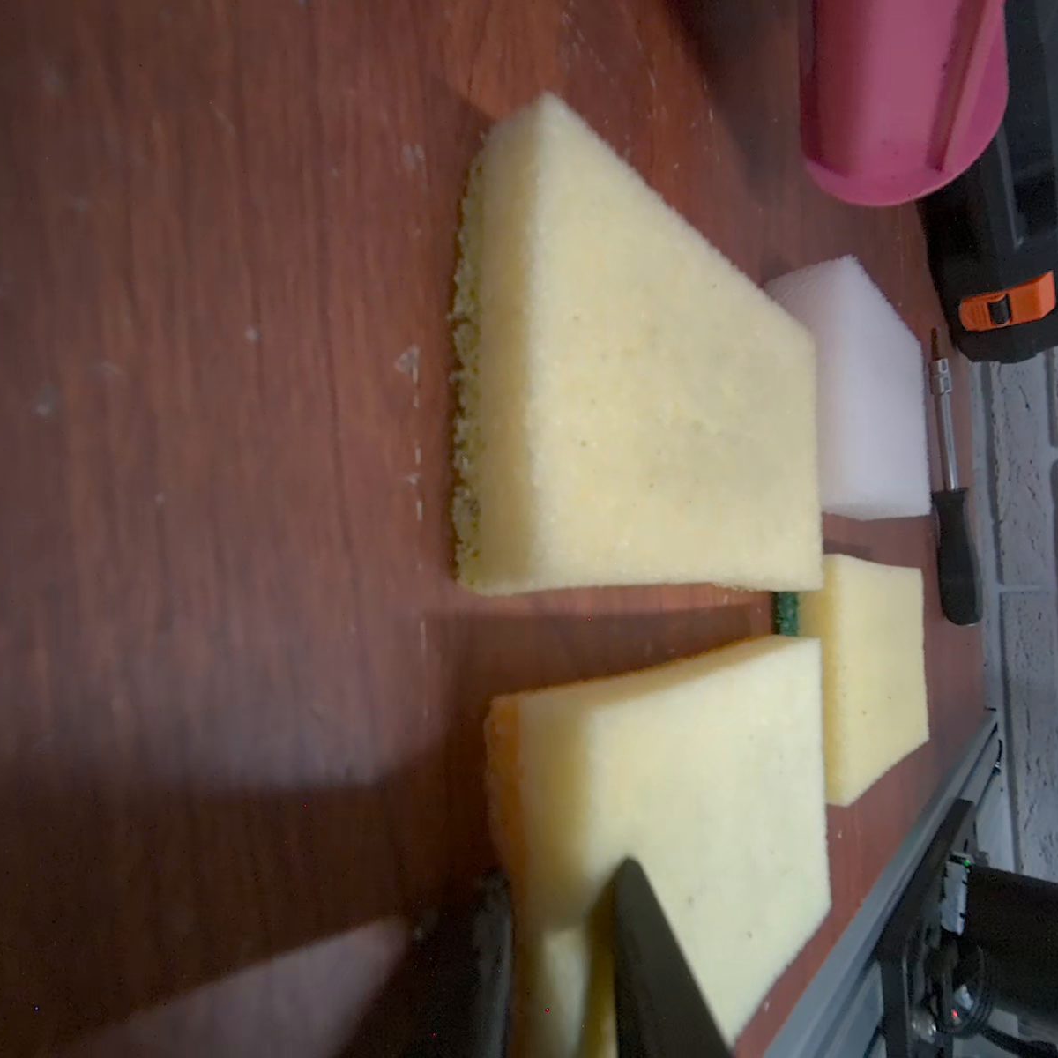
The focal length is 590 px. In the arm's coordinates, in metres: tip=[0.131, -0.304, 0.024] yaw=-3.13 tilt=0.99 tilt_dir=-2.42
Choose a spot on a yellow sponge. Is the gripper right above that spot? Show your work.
Yellow sponge: at (697, 778)
Spot straight below the gripper: (535, 869)
Offset right in the image ≈ 0.021 m
Offset up in the image ≈ 0.013 m
Image right, in the arm's axes = (cos(yaw), sin(yaw)) = (cos(-3.13), sin(-3.13)) = (-1.000, -0.012)
Image up, in the arm's axes = (-sin(yaw), cos(yaw)) = (0.012, -1.000)
Move = offset right × image right + offset up × image up = 0.021 × (-1.000, -0.012) + 0.013 × (0.012, -1.000) = (-0.021, -0.013) m
New position = tip + move = (0.131, -0.304) + (-0.021, -0.013) = (0.110, -0.317) m
Length of the move = √((-0.021)² + (-0.013)²) = 0.025 m
Lined up (within 0.02 m)? 0.025 ≥ 0.02, so no
